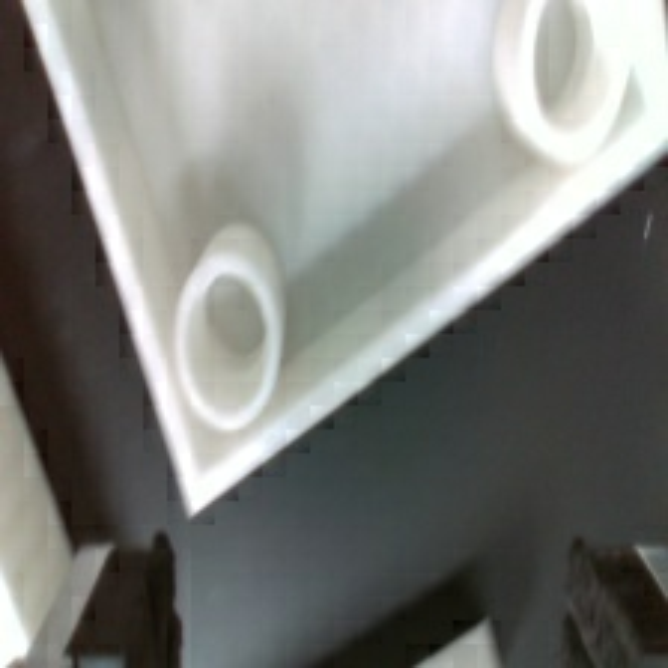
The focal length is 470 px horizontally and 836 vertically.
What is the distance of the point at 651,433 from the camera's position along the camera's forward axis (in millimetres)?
190

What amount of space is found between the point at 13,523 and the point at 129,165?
0.261 feet

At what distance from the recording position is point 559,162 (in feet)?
0.487

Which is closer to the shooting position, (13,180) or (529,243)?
(529,243)

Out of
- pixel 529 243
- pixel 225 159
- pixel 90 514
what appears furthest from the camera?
pixel 90 514

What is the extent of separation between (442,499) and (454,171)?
0.074 m

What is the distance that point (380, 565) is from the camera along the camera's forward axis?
19.2cm

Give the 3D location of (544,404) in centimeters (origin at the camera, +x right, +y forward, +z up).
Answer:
(8.0, 18.5, -1.7)

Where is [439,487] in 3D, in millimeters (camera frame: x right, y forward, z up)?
(40, 188, -36)

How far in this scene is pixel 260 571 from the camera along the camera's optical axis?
0.190 meters

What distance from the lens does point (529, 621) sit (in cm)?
20.2

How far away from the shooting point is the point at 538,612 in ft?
0.660

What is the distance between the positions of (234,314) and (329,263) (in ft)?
0.118

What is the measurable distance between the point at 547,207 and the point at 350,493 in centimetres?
9.3

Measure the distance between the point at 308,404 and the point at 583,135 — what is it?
0.095 m

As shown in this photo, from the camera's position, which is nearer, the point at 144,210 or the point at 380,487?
the point at 144,210

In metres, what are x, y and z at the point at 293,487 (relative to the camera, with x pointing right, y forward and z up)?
(-0.018, 0.185, -0.035)

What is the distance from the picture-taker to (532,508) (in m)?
0.192

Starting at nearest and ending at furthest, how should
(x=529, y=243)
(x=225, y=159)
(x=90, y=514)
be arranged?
(x=529, y=243), (x=225, y=159), (x=90, y=514)

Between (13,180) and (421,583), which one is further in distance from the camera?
(421,583)

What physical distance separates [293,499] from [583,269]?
0.394 ft

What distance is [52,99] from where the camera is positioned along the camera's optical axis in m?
0.158

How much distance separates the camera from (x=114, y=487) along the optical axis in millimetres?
182
